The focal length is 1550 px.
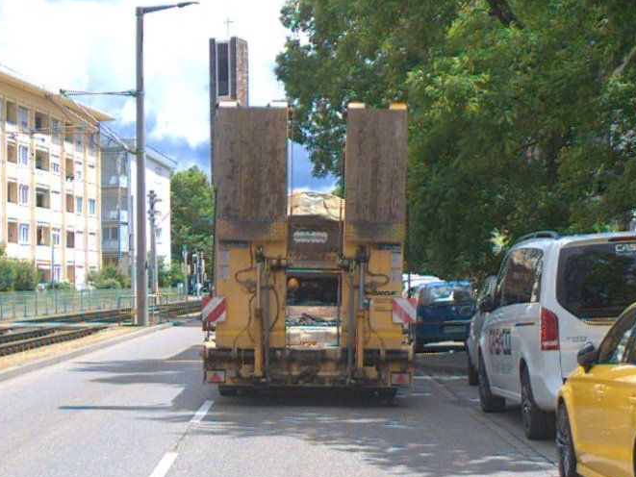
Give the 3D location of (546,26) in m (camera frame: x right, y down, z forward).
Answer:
(3.57, -3.15, 24.34)

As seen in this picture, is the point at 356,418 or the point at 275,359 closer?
the point at 356,418

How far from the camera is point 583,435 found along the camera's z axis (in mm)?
11007

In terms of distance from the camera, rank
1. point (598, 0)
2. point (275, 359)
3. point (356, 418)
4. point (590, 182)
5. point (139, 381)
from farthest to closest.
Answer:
point (590, 182) > point (139, 381) > point (598, 0) > point (275, 359) > point (356, 418)

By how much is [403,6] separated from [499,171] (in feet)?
11.9

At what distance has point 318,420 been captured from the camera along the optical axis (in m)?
16.7

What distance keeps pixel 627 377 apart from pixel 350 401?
1014 centimetres

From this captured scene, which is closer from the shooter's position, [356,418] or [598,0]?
[356,418]

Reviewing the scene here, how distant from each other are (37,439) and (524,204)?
50.8 ft

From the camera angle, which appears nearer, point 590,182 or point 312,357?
point 312,357

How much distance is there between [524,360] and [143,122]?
3439 centimetres

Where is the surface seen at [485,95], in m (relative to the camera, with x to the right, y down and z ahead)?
(2.45, -1.99, 22.72)

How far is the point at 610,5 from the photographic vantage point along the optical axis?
20.8m

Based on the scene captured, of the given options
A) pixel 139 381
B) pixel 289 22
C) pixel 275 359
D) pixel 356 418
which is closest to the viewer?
pixel 356 418

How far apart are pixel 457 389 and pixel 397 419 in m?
4.21

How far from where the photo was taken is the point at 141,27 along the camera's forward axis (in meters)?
48.8

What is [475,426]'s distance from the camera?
1611 centimetres

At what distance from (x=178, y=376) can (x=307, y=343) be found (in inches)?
235

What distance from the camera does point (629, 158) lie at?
2331cm

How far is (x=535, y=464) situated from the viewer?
12.9 meters

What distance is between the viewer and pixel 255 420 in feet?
54.4

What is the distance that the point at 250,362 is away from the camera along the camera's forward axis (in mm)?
18323

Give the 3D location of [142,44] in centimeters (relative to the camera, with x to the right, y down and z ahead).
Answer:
(-549, -578, 4875)
